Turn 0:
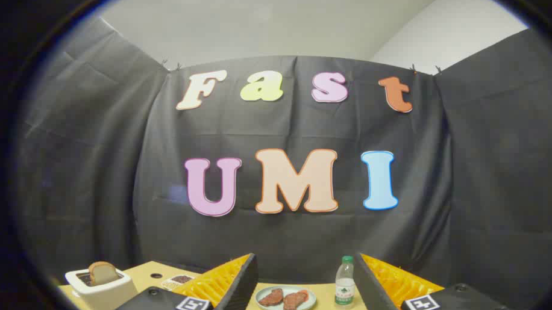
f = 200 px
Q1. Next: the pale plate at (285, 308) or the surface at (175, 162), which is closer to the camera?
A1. pale plate at (285, 308)

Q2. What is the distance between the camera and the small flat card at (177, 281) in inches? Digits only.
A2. 20.4

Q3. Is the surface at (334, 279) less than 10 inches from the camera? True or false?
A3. False.

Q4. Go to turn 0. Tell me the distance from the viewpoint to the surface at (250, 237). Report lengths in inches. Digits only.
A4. 31.2

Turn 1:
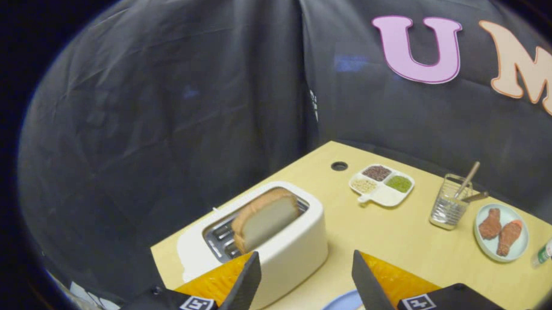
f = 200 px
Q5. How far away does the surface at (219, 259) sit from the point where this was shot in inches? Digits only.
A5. 7.3

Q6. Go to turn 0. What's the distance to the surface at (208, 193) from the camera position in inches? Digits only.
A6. 34.4

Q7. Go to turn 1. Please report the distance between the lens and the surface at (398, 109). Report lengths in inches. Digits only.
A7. 22.3

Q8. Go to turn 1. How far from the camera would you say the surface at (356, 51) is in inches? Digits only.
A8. 22.9

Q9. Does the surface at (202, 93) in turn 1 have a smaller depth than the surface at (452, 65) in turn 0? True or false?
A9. True.

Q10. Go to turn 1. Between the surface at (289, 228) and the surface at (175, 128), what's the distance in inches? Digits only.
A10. 22.1

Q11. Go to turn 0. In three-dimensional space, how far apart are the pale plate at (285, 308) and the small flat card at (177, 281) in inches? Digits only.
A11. 16.4

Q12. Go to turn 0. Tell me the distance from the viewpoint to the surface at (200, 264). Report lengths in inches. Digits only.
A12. 30.0

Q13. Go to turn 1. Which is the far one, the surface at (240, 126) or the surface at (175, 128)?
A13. surface at (240, 126)

